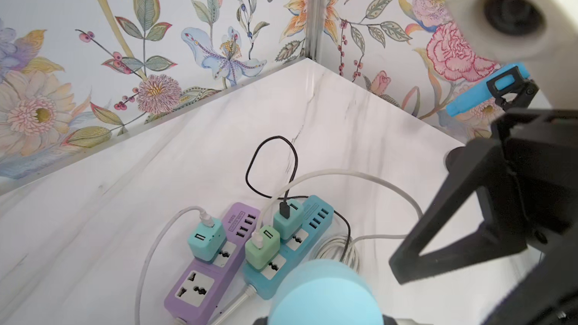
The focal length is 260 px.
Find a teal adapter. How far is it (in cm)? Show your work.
Position in the image: (206, 239)
Endpoints: (195, 229), (220, 247)
Span in the image = sqrt((220 - 195)^2 + (247 - 229)^2) = 31 px
Physical span: about 3.7 cm
Distance = focal length * physical span / span in the image = 260 * 3.7 / 31 = 31.0 cm
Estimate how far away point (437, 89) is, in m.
0.648
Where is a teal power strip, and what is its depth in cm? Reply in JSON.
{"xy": [265, 279], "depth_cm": 32.8}
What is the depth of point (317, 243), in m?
0.399
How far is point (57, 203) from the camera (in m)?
0.387
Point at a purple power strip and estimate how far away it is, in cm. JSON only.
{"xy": [197, 293], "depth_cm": 30.7}
